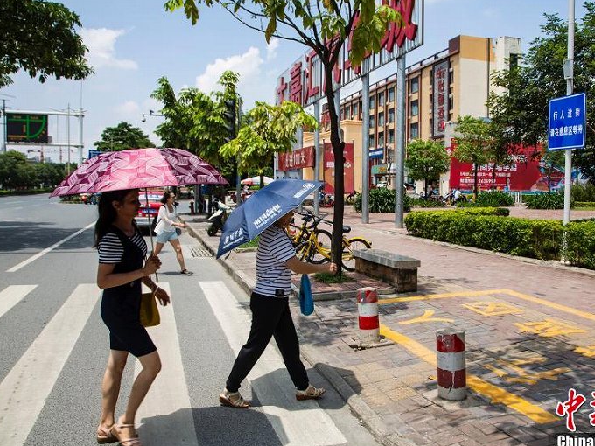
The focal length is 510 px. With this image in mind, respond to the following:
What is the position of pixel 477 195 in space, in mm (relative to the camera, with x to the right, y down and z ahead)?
(12317, -1887, 34429)

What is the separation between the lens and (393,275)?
8.50 m

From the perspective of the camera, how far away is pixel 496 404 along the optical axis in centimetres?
410

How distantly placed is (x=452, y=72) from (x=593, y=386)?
5460 centimetres

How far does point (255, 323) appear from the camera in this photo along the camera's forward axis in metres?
4.16

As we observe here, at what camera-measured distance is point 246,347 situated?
166 inches

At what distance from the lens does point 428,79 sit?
57.6m

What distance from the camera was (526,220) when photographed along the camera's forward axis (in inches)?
466

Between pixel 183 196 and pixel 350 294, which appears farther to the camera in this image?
pixel 183 196

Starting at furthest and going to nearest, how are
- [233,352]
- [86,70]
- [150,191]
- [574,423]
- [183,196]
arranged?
[183,196] > [150,191] > [86,70] > [233,352] > [574,423]

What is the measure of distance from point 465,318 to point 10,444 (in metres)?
5.21

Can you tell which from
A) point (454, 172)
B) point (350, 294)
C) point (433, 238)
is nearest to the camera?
point (350, 294)

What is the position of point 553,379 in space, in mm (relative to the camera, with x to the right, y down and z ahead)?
(2334, 1425, 4581)

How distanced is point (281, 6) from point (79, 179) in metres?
4.51

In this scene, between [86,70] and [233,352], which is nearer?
[233,352]

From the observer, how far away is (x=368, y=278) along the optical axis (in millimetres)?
9288

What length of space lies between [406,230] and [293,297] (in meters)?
11.0

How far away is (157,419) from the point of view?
4.12m

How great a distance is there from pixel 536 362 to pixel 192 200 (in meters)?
26.7

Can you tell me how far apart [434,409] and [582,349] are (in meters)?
2.39

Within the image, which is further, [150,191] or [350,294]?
[150,191]

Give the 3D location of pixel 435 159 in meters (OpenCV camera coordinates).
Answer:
(10.87, -5.00, 39.73)

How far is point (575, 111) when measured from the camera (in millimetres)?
10042
